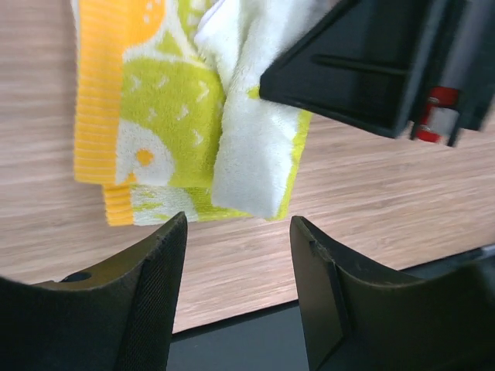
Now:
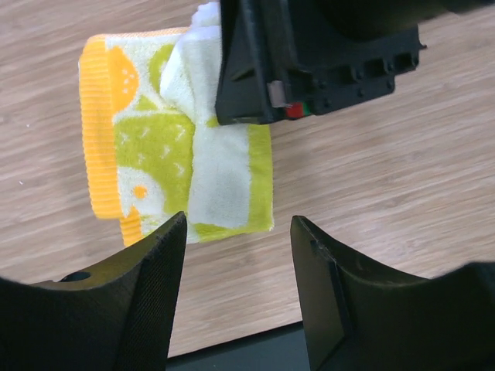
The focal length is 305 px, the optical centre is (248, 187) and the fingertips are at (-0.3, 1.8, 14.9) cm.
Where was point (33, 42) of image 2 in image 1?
out of view
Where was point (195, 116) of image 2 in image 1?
[232, 79]
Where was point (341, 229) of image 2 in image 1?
[335, 224]
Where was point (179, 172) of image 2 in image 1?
[197, 142]
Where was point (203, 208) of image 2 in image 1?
[228, 192]
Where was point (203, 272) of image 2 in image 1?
[200, 254]
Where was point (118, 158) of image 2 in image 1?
[124, 108]
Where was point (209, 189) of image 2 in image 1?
[239, 171]
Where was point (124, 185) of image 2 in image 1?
[126, 146]
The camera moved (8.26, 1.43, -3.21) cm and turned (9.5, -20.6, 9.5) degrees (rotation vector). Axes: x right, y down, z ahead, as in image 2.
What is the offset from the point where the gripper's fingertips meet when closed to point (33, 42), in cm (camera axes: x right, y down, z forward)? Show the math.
Same point in image 1: out of view, so can't triangulate
Depth by eye ~ 21.8 cm
Right of the camera ~ -15.6 cm
Down from the camera ~ -10.5 cm
From the fingertips = (right, down, depth) - fingertips = (-15.6, -10.5, 21.8) - (-0.3, 1.8, 14.9) = (-15.3, -12.3, 6.9) cm
Between the fingers? no
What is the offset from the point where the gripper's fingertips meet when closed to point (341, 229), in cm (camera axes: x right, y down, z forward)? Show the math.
Same point in image 1: (335, 224)
Lens distortion: small
Corrected for the turn = (335, 224) rotated by (-9.5, 20.6, -9.5) degrees = (491, 261)
Shift in x = 491 - 341 = 150 px
Pixels from centre = 491 - 248 = 243 px
Depth = (focal length * move right - pixels from centre * move ahead) / shift = (305 * 8.26 - 243 * (-3.21)) / 150 = (2519.3 - (-780.03)) / 150 = 3299.33 / 150 = 22.0 cm
Right of the camera = (x - centre x) * depth / focal length = (341 - 248) * 22.0 / 305 = 6.7 cm
Down from the camera = (y - centre y) * depth / focal length = (229 - 187) * 22.0 / 305 = 3.0 cm
From the fingertips = (right, down, depth) - fingertips = (6.7, 3.0, 22.0) - (-0.3, 1.8, 14.9) = (7.0, 1.2, 7.1) cm
Between the fingers? no
